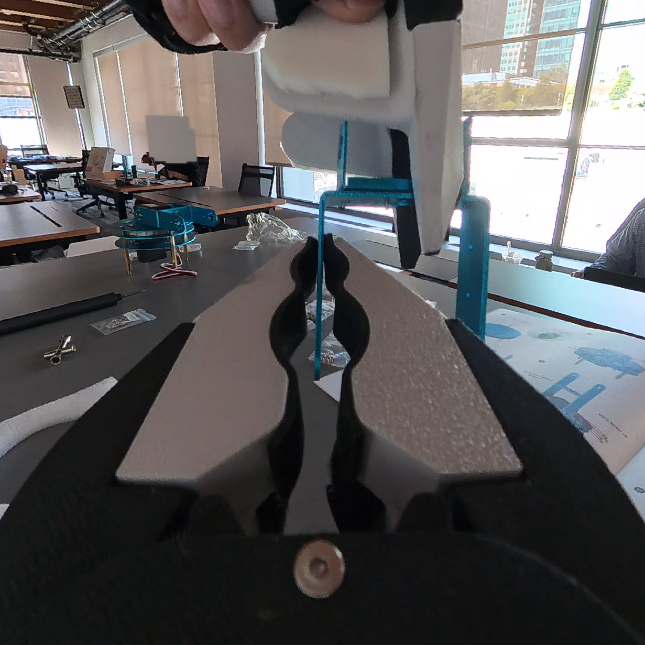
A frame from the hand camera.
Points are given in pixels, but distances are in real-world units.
How much is the distance from the spot at pixel (231, 389) to the spot at pixel (568, 137)?
3814 mm
Estimate the real-world distance between the spot at pixel (520, 186) and the spot at pixel (56, 322).
3745 mm
Please report the distance between the lens and the spot at pixel (520, 186).
3446 mm
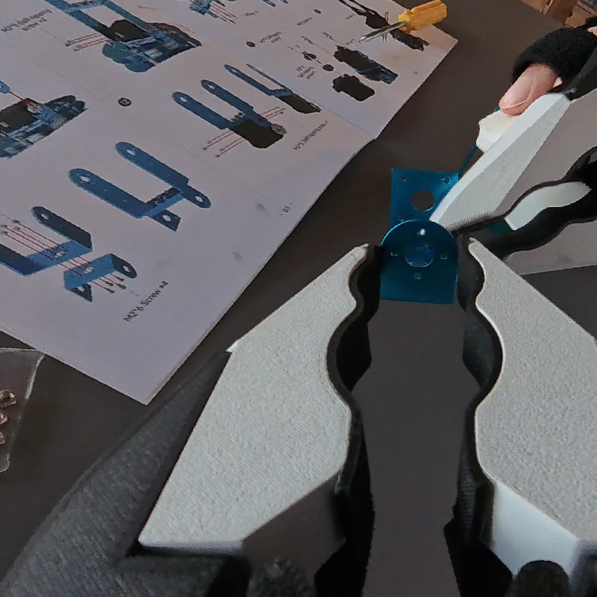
How much is the distance from the spot at pixel (139, 309) to the spot at pixel (156, 5)?
217 mm
Estimate the real-world distance between the spot at pixel (172, 256) and the spot at pixel (46, 249).
40 mm
Please report the distance between the lens and the spot at pixel (156, 5).
329 mm
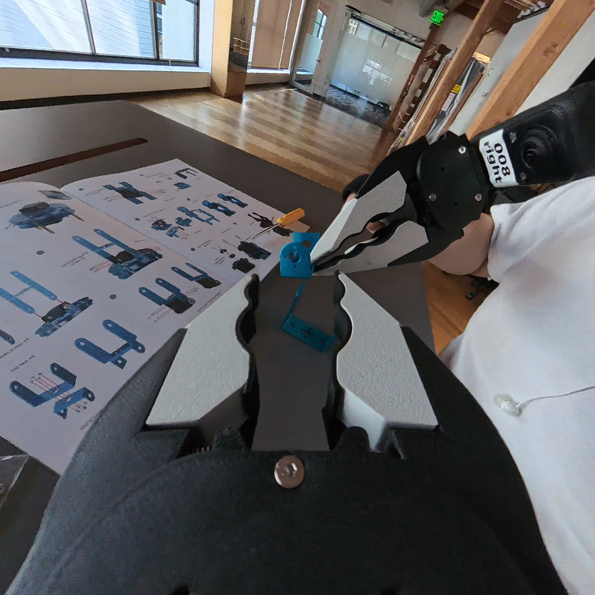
How much is the distance from the spot at pixel (558, 218) to the spot at pixel (522, 16)?
7185 mm
Estimate the real-world distance between the spot at pixel (167, 107) and the spot at pixel (372, 445).
5038 mm
Please report the distance between the lens and the spot at pixel (67, 379).
186 mm
